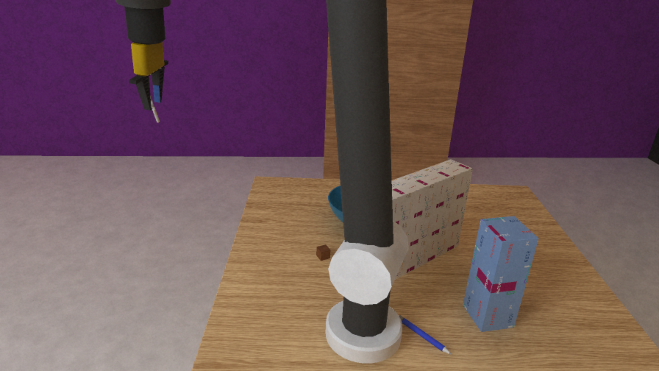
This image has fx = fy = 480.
Query: How far away from the viewer does the cube near [323, 252] sit?
(A) 105.8 centimeters (B) 51.9 centimeters (C) 215.9 centimeters (D) 25.4 centimeters
Result: A
Query: From this vantage point, how far off is the pen near [424, 335]?
(A) 279.5 centimeters (B) 86.1 centimeters (C) 155.1 centimeters
Result: B
Query: The box near [499, 272] vs point [116, 341], which is nearer the lens?
(A) the box near [499, 272] (B) point [116, 341]
Result: A
Query: In the actual world, the pen near [424, 335] is how far from point [401, 53]?
(A) 304.1 centimeters (B) 102.3 centimeters (C) 176.4 centimeters
Result: C
Query: Would you say point [401, 53] lies more than 500 centimeters from where the camera is?
(A) No (B) Yes
Result: A
Query: If I'm looking through this camera, how far away is point [418, 218]?
(A) 186.1 centimeters (B) 98.4 centimeters
Result: B
